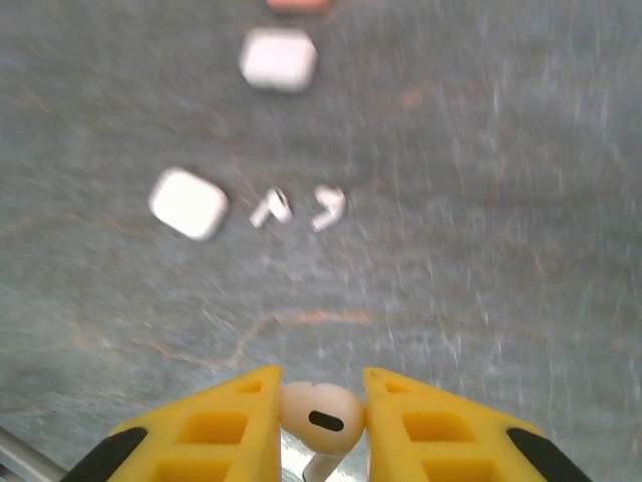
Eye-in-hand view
Prompt: If I'm looking through this camera, how far away is the grey table at [482, 231], in centimeters? Use a full sentence.
Response: Along the camera's viewing axis, the grey table at [482, 231] is 26.5 centimetres out.

Prompt: Ranking the spot at pixel [396, 335] and the spot at pixel [200, 251] by distance from the camera, which comes out farther? Use a full sentence.
Response: Given the spot at pixel [396, 335] and the spot at pixel [200, 251], the farther one from the lens is the spot at pixel [200, 251].

Prompt: Between the spot at pixel [361, 242] and the spot at pixel [11, 163], what's closest to the camera? Use a full sentence.
Response: Of the two, the spot at pixel [361, 242] and the spot at pixel [11, 163], the one nearest the camera is the spot at pixel [361, 242].

